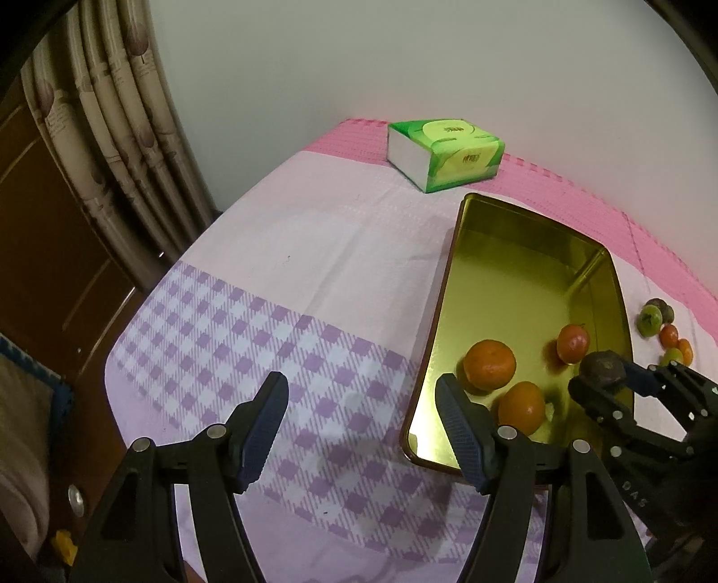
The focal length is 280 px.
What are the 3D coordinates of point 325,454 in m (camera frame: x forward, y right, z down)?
(0.163, -0.023, 0.101)

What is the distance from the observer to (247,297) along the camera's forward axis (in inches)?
9.20

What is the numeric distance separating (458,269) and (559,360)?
4.96 inches

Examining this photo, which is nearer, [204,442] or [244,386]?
[204,442]

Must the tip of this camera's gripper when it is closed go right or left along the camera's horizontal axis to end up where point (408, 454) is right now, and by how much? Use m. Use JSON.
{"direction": "right", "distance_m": 0.025}

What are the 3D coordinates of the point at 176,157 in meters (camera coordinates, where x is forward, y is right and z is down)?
(0.695, -0.633, -0.504)

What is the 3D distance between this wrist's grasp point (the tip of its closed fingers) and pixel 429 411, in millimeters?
78

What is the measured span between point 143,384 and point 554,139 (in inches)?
24.94

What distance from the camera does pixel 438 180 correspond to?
0.298 meters

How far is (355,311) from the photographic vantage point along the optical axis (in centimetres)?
22.2

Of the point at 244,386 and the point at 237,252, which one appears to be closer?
the point at 244,386

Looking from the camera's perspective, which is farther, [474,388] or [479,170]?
[479,170]

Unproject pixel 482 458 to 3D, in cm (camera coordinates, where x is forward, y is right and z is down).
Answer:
(6.6, 3.6, 4.5)

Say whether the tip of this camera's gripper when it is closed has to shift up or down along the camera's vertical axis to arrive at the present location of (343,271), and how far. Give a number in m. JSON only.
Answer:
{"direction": "up", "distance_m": 0.063}

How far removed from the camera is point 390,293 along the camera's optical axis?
23.0 cm

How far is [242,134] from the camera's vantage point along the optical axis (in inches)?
23.87

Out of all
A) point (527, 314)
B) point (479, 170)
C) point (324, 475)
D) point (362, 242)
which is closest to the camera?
point (324, 475)

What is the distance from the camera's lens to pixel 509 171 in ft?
1.140

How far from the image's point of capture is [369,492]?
0.488ft

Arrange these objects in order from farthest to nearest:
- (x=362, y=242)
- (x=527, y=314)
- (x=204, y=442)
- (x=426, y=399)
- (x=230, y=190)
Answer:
(x=230, y=190) → (x=362, y=242) → (x=527, y=314) → (x=426, y=399) → (x=204, y=442)

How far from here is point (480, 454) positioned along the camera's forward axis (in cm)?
6.7

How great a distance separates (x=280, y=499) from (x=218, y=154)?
92.4cm

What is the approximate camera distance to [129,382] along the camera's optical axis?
18.7cm

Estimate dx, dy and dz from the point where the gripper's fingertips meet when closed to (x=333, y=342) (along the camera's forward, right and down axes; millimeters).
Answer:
(77, -20, -5)

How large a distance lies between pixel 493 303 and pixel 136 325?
13.93 inches

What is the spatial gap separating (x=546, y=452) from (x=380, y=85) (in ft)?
1.784

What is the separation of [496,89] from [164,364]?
0.567m
